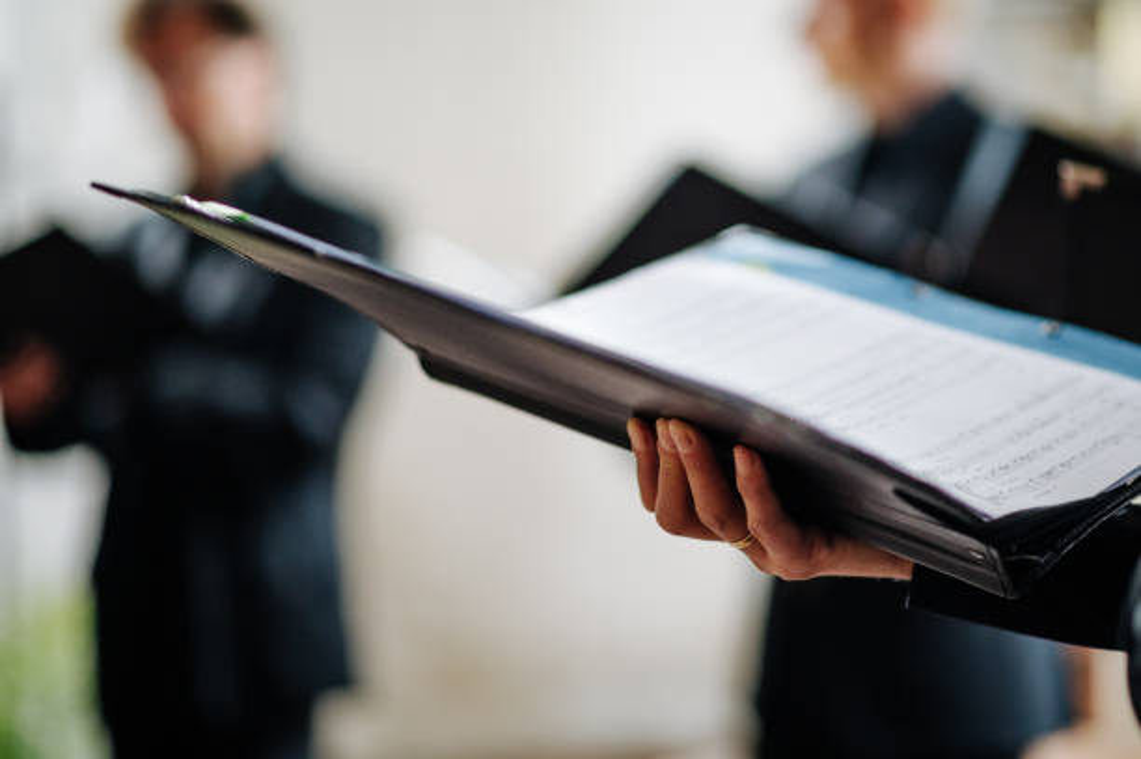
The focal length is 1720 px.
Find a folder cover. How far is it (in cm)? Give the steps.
Position in the image: (722, 409)
Opposite edges: (96, 185), (1132, 498)
Span in pixels = √((1132 − 96)² + (498 − 185)²) = 1082 px
True span ≈ 37.0 cm
Depth = focal length × true span ÷ span in pixels = 1720 × 37.0 ÷ 1082 = 58.8 cm
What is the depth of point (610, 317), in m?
0.67
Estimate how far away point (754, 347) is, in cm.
64.9
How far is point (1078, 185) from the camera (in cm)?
75.2
